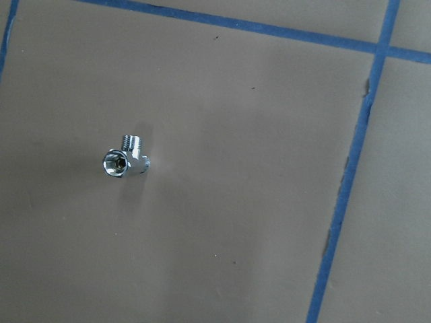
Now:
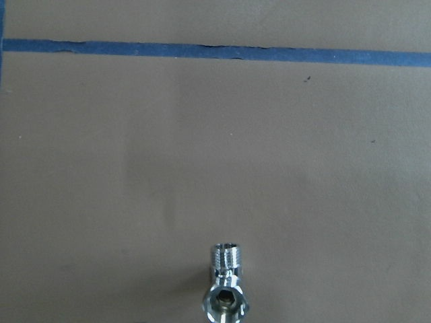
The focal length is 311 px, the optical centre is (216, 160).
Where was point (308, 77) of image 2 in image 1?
[217, 37]
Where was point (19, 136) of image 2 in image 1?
[22, 51]
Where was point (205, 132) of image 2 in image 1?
[142, 65]
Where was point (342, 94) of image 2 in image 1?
[238, 52]
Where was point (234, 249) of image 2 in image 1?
[137, 137]
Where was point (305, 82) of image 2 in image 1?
[214, 39]
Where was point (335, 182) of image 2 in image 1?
[222, 113]
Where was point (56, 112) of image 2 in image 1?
[48, 37]
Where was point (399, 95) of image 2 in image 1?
[277, 58]
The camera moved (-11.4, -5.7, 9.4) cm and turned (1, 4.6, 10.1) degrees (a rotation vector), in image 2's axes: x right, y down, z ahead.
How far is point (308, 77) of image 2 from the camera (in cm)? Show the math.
Same point in image 1: (217, 37)
Lens distortion: small
Corrected for the turn = (217, 37) rotated by (-1, -4.6, -10.1) degrees = (171, 46)
Parallax in x = 171 - 308 = -137 px
Pixels from centre = 171 - 216 = -45 px
Depth = (focal length * move right - pixels from centre * move ahead) / parallax = (311 * (-11.4) - (-45) * 9.4) / (-137) = (-3545.4 - (-423)) / (-137) = -3122.4 / (-137) = 22.8 cm
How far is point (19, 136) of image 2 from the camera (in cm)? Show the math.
Same point in image 1: (22, 51)
Lens distortion: small
Corrected for the turn = (22, 51) rotated by (-1, -4.6, -10.1) degrees = (-30, 91)
Parallax in x = -30 - 19 = -49 px
Pixels from centre = -30 - 216 = -246 px
Depth = (focal length * move right - pixels from centre * move ahead) / parallax = (311 * (-11.4) - (-246) * 9.4) / (-49) = (-3545.4 - (-2312.4)) / (-49) = -1233 / (-49) = 25.2 cm
